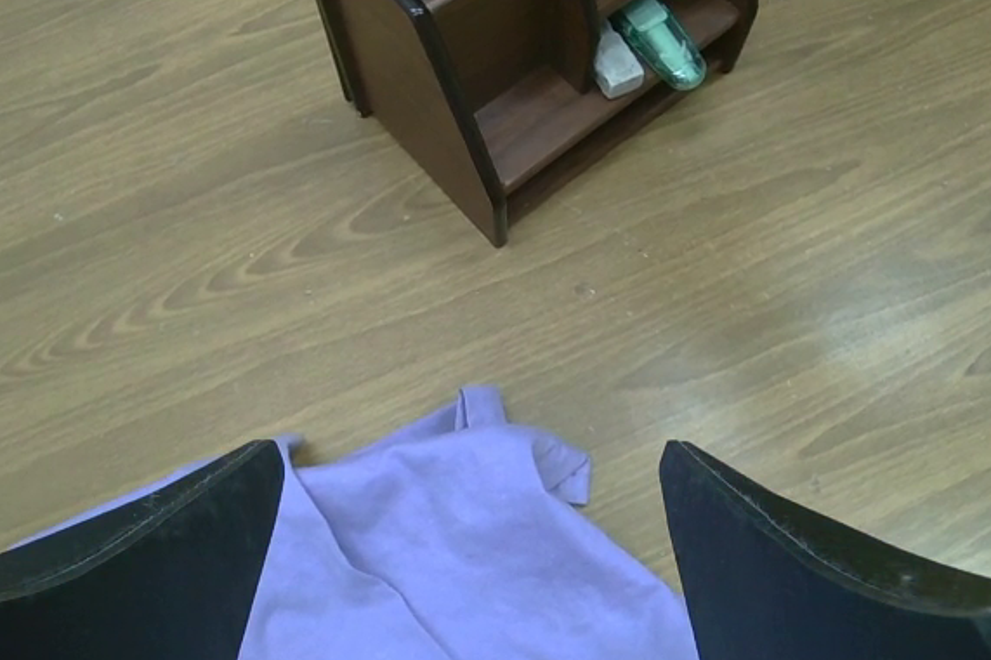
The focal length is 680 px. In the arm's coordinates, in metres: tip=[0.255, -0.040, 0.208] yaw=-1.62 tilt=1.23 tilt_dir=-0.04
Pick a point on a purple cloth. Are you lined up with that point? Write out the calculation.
Purple cloth: at (448, 627)
Going straight down, the gripper lands at: (502, 538)
Gap right in the image ≈ -0.025 m
Gap up in the image ≈ -0.037 m
Image right, in the arm's axes = (cos(yaw), sin(yaw)) = (cos(-1.62), sin(-1.62)) = (-0.049, -0.999)
Image up, in the arm's axes = (-sin(yaw), cos(yaw)) = (0.999, -0.049)
Move = gap right × image right + gap up × image up = -0.025 × (-0.049, -0.999) + (-0.037) × (0.999, -0.049) = (-0.036, 0.027) m
Target = tip + move = (0.255, -0.040) + (-0.036, 0.027) = (0.219, -0.013) m
Length of the move = √((-0.036)² + 0.027²) = 0.045 m
Lined up (within 0.02 m)? 0.045 ≥ 0.02, so no
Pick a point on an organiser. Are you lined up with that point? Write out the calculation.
Organiser: at (476, 68)
Going straight down, the gripper lands at: (502, 538)
Gap right in the image ≈ -0.008 m
Gap up in the image ≈ 0.214 m
Image right, in the arm's axes = (cos(yaw), sin(yaw)) = (cos(-1.62), sin(-1.62)) = (-0.049, -0.999)
Image up, in the arm's axes = (-sin(yaw), cos(yaw)) = (0.999, -0.049)
Move = gap right × image right + gap up × image up = -0.008 × (-0.049, -0.999) + 0.214 × (0.999, -0.049) = (0.214, -0.002) m
Target = tip + move = (0.255, -0.040) + (0.214, -0.002) = (0.469, -0.042) m
Length of the move = √(0.214² + (-0.002)²) = 0.214 m
Lined up (within 0.02 m)? 0.214 ≥ 0.02, so no
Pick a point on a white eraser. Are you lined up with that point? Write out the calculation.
White eraser: at (618, 72)
Going straight down, the gripper lands at: (502, 538)
Gap right in the image ≈ 0.063 m
Gap up in the image ≈ 0.224 m
Image right, in the arm's axes = (cos(yaw), sin(yaw)) = (cos(-1.62), sin(-1.62)) = (-0.049, -0.999)
Image up, in the arm's axes = (-sin(yaw), cos(yaw)) = (0.999, -0.049)
Move = gap right × image right + gap up × image up = 0.063 × (-0.049, -0.999) + 0.224 × (0.999, -0.049) = (0.221, -0.074) m
Target = tip + move = (0.255, -0.040) + (0.221, -0.074) = (0.476, -0.114) m
Length of the move = √(0.221² + (-0.074)²) = 0.233 m
Lined up (within 0.02 m)? 0.233 ≥ 0.02, so no
